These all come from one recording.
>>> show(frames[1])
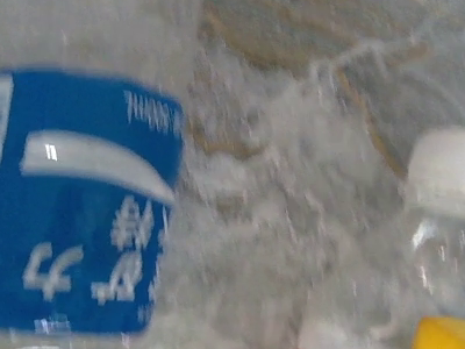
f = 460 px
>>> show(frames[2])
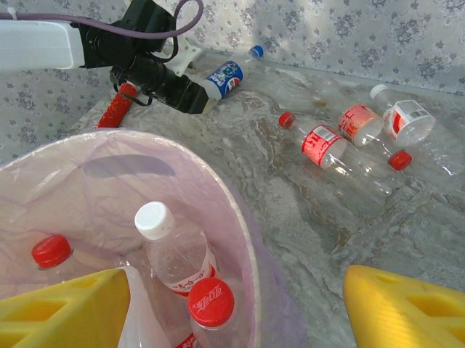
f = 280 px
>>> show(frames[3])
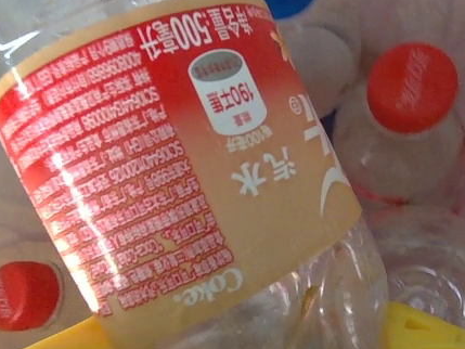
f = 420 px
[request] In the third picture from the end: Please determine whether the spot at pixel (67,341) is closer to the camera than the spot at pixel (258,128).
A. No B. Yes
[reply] B
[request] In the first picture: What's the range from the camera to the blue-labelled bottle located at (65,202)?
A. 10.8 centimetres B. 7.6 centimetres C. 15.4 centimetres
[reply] A
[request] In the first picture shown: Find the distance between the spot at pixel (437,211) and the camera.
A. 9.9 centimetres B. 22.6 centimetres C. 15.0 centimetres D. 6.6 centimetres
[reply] C
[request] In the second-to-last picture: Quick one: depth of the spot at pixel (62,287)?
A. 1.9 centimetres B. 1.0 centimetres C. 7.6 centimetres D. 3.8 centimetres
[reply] C
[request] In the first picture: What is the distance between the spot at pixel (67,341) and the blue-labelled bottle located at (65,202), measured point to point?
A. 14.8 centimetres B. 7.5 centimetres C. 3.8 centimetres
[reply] C
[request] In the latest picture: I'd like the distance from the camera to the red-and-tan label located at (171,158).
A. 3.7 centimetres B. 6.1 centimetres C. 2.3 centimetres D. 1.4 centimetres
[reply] B
